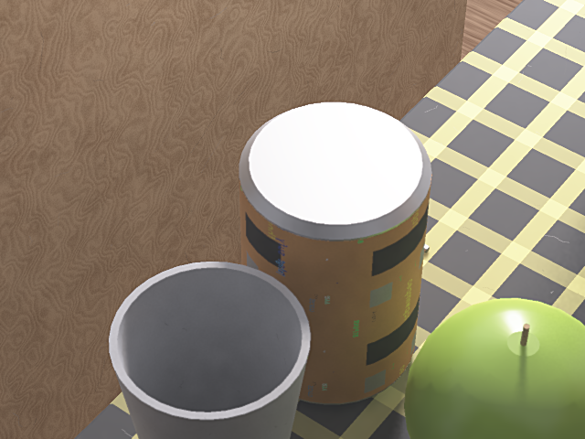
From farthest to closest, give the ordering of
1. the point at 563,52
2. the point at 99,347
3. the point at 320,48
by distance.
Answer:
1. the point at 320,48
2. the point at 99,347
3. the point at 563,52

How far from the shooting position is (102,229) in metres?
0.919

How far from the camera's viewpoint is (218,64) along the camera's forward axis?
94.4 cm

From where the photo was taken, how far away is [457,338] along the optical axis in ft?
1.883

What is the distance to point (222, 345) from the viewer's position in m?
0.602

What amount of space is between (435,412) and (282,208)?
0.309 ft

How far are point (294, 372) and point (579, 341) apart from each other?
111 millimetres

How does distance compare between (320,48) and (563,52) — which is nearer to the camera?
(563,52)

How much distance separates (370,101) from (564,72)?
37.9cm

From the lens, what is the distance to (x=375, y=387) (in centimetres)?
63.6

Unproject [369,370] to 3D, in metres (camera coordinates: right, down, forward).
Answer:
(0.032, 0.062, 0.626)

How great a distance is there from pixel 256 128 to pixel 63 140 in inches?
8.20

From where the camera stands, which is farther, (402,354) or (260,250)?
(402,354)

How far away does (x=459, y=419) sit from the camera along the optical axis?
55.9 cm

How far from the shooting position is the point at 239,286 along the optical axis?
1.906ft

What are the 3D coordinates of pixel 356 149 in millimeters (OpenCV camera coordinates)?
(25, -27, 589)

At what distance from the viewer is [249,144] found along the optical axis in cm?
59.4
